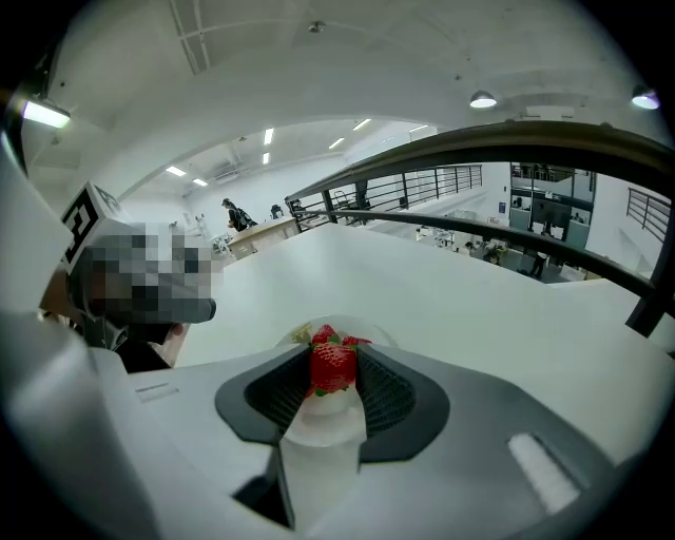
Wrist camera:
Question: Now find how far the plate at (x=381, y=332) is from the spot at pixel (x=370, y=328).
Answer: ~1.4cm

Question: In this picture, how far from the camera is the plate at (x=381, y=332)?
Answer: The plate at (x=381, y=332) sits about 18.7cm away.

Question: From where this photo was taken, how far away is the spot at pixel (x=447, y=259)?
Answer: Maybe 28.4cm.

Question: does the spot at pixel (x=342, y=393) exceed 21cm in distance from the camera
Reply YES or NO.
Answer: NO

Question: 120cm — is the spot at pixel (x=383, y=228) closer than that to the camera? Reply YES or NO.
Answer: NO

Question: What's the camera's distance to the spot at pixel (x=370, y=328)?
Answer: Roughly 19.3cm.

